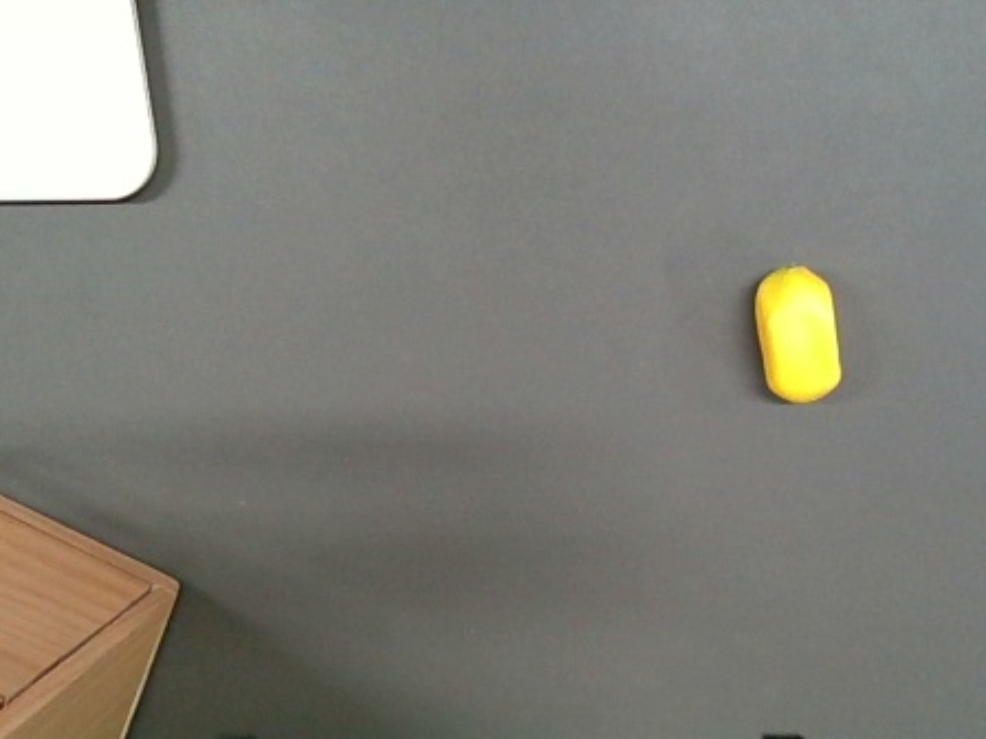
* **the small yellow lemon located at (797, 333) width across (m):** 0.05
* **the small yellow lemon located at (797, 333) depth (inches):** 19
